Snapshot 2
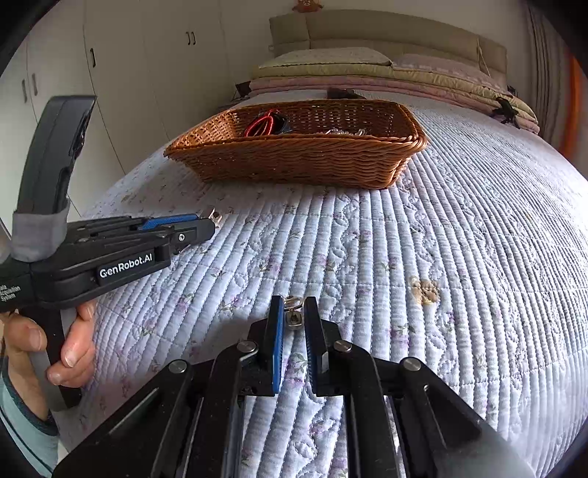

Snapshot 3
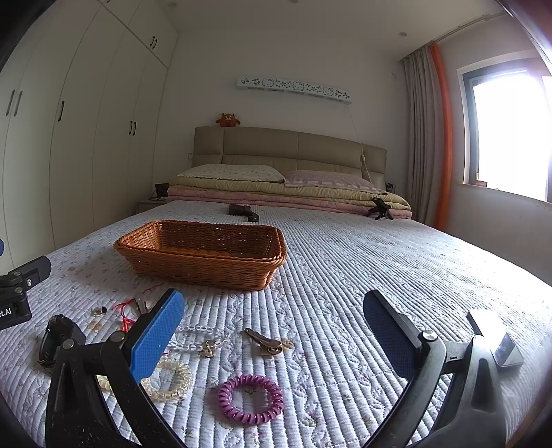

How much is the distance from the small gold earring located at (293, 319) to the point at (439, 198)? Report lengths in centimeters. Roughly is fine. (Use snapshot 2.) About 19 centimeters, straight-line.
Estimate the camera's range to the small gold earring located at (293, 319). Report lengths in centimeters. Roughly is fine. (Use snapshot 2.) The camera is 13 centimeters from the small gold earring located at (293, 319).
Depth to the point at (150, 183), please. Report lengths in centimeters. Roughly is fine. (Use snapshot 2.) It's 31 centimeters away.
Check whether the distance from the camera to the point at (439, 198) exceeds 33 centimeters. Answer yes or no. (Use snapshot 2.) no
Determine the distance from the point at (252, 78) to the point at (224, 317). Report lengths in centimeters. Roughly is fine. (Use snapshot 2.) Looks like 130 centimeters.
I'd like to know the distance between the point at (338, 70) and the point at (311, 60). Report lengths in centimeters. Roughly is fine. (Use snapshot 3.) ~32 centimeters
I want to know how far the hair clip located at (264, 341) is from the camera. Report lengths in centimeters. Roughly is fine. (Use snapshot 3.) The hair clip located at (264, 341) sits about 20 centimeters away.
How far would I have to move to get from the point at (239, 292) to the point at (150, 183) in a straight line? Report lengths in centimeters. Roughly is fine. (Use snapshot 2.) approx 29 centimeters
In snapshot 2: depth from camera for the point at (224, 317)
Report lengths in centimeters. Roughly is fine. Around 14 centimeters.
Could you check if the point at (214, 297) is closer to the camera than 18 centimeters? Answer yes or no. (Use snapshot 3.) no
